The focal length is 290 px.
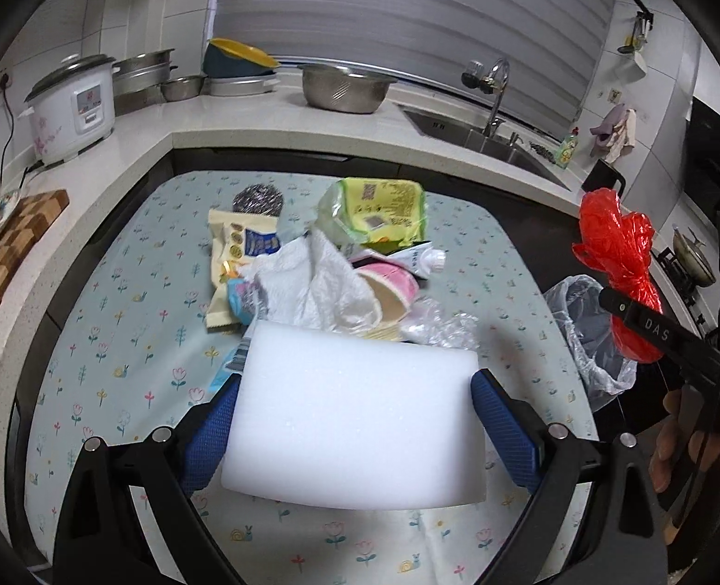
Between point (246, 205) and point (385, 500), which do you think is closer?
point (385, 500)

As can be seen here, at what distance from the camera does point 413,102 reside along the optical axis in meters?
0.910

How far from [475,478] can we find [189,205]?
495mm

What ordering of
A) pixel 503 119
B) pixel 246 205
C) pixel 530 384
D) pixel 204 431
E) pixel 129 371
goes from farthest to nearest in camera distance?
pixel 503 119
pixel 246 205
pixel 530 384
pixel 129 371
pixel 204 431

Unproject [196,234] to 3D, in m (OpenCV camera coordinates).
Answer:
(-0.230, -0.083, 0.351)

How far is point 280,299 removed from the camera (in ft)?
0.733

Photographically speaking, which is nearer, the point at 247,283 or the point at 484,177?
the point at 247,283

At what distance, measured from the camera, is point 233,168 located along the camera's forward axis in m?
0.517

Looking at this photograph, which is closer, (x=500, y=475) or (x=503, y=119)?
(x=500, y=475)

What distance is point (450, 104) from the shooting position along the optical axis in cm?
91.9

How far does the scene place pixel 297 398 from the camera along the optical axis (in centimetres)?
9.7

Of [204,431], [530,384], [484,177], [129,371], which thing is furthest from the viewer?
[484,177]

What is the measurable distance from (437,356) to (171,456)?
10.6cm

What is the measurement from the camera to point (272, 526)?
0.513 ft

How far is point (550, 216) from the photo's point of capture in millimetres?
685

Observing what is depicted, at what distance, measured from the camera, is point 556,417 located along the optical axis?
25.6 centimetres

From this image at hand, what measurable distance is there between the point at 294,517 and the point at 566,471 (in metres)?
0.202

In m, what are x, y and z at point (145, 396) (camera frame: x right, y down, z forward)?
(-0.199, 0.098, 0.197)

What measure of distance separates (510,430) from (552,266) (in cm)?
101.7

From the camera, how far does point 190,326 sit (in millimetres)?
257

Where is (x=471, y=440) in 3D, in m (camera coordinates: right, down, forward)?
(0.046, 0.060, 0.099)

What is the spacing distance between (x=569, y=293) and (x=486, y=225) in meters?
0.239

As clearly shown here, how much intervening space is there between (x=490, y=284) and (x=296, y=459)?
37.5 centimetres
